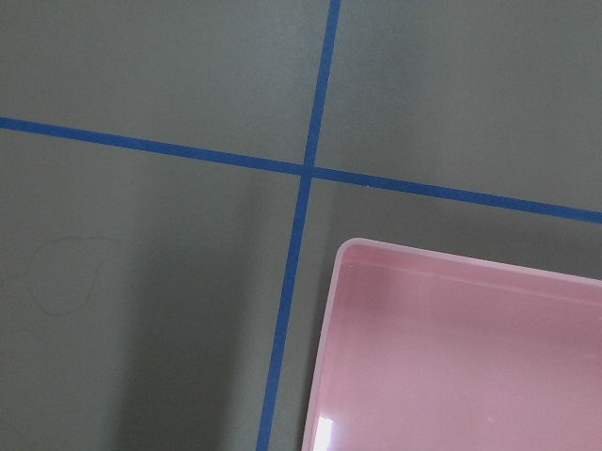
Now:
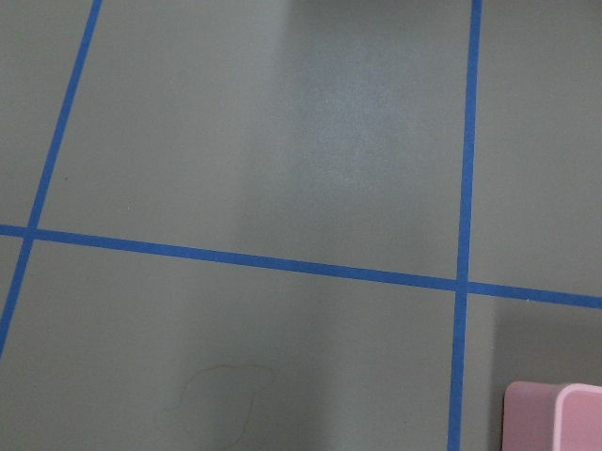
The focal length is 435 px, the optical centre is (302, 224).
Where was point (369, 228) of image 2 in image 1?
[223, 112]
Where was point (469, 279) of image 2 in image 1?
[315, 164]
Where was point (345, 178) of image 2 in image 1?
[204, 61]
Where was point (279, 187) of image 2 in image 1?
[137, 67]
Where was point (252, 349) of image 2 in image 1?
[101, 222]
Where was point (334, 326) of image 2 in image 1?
[182, 204]
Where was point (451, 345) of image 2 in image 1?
[292, 225]
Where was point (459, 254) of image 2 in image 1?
[308, 141]
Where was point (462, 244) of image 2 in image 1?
[312, 132]
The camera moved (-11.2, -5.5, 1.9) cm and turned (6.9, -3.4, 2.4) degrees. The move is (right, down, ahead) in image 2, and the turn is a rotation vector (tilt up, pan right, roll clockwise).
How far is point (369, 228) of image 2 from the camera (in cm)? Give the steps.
In image 1: (223, 112)
Lens distortion: small
With the camera's turn undone = (223, 112) rotated by (-6.9, 3.4, -2.4) degrees = (248, 170)
Parallax in x = 248 - 369 = -121 px
Pixels from centre = 248 - 302 = -54 px
Depth = (focal length × move right - pixels from centre × move ahead) / parallax = (435 × (-11.2) - (-54) × 1.9) / (-121) = (-4872 - (-102.6)) / (-121) = -4769.4 / (-121) = 39.4 cm
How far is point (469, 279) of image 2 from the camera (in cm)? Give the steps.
In image 1: (315, 164)
Lens distortion: small
With the camera's turn undone = (315, 164) rotated by (-6.9, 3.4, -2.4) degrees = (339, 216)
Parallax in x = 339 - 469 = -130 px
Pixels from centre = 339 - 302 = 37 px
Depth = (focal length × move right - pixels from centre × move ahead) / parallax = (435 × (-11.2) - 37 × 1.9) / (-130) = (-4872 - 70.3) / (-130) = -4942.3 / (-130) = 38.0 cm
